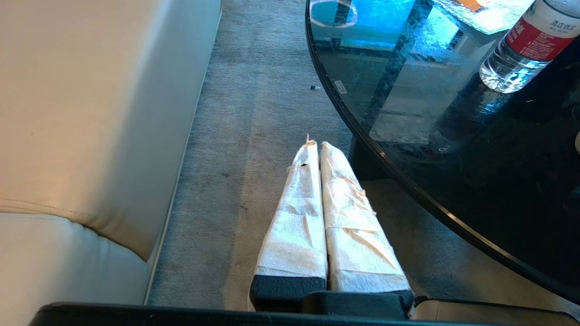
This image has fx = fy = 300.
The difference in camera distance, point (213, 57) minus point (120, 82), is 65.5 cm.
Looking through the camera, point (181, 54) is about 57.0 cm away.
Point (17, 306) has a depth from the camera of 26.8 cm.
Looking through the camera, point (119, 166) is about 37.6 cm away.
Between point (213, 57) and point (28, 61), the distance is 70.8 cm.
